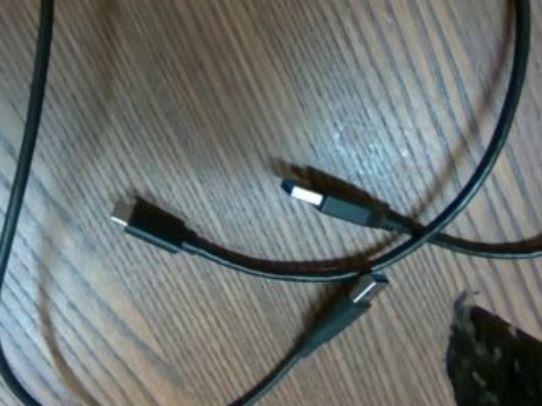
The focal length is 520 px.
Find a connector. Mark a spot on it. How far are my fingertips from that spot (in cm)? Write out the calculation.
Where the fingertips would meet: pixel (218, 327), depth ≈ 9.5 cm
Connector: pixel (146, 221), depth ≈ 19.6 cm
Ahead = object depth - fingertip depth = 19.6 - 9.5 = 10.1 cm
Right of the fingertips ≈ -2.8 cm
Down from the fingertips ≈ -0.5 cm
Total distance = √(ahead² + right² + down²) = √(10.1² + (-2.8)² + (-0.5)²) = 10.5 cm
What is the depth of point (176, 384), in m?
0.22
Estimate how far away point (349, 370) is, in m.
0.22
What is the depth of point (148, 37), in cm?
18.5
